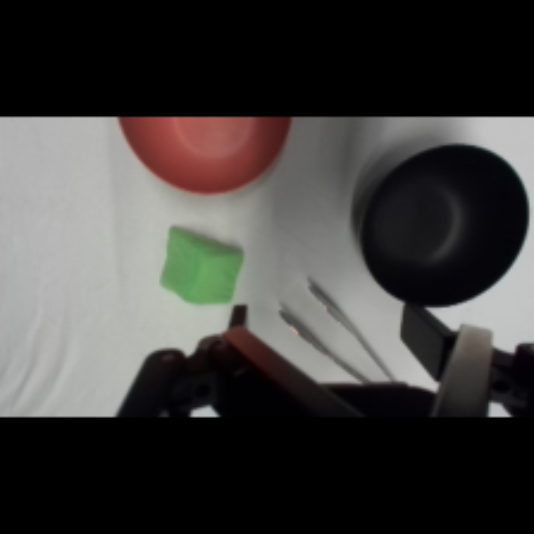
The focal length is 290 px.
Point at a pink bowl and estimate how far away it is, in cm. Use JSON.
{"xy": [206, 148], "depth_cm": 33.9}
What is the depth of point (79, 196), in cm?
36.4
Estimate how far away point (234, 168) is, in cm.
32.7
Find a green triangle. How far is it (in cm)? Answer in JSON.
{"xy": [201, 265], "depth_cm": 33.6}
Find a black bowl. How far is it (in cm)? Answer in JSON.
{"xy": [444, 225], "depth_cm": 36.6}
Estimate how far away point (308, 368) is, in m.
0.43
